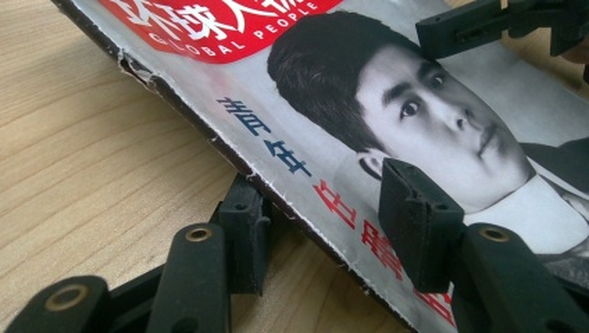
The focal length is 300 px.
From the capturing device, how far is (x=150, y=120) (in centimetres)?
11.9

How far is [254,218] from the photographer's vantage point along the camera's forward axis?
70 mm

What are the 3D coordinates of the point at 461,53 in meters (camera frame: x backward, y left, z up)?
(-0.194, -0.110, 0.073)

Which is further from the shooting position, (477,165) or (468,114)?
(468,114)

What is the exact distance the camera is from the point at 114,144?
109 millimetres

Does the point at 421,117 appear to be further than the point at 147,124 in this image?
Yes

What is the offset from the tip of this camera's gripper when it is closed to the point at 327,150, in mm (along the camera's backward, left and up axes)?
(-1, -2, 12)

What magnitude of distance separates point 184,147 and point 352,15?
13.3 cm

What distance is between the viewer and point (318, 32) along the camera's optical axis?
0.540 ft

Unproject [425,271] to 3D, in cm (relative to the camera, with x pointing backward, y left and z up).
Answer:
(-7.3, -3.2, -2.6)

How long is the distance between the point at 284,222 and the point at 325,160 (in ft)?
0.088

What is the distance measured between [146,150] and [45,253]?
0.043m

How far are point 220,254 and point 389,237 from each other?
0.178 ft

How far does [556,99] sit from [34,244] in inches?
11.11

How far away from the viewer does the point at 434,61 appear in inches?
7.09

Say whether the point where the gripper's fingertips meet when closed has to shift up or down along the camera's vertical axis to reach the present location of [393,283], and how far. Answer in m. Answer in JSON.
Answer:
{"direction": "down", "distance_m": 0.026}

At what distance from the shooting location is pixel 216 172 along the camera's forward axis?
11.4 centimetres

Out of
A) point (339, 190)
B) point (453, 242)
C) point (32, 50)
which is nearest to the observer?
point (453, 242)

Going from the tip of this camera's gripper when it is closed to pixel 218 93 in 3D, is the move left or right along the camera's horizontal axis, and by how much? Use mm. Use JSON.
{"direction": "left", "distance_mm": 36}

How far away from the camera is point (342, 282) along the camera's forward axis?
104mm

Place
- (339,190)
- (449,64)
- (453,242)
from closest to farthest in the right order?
(453,242) → (339,190) → (449,64)

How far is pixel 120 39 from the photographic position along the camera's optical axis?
0.077 meters

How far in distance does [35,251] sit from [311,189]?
0.083 m

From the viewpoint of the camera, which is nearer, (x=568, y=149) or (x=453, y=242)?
(x=453, y=242)

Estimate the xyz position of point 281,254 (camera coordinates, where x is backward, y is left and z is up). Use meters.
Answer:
(-0.104, 0.004, -0.031)

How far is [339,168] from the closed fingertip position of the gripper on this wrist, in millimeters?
9

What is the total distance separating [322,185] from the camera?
98mm
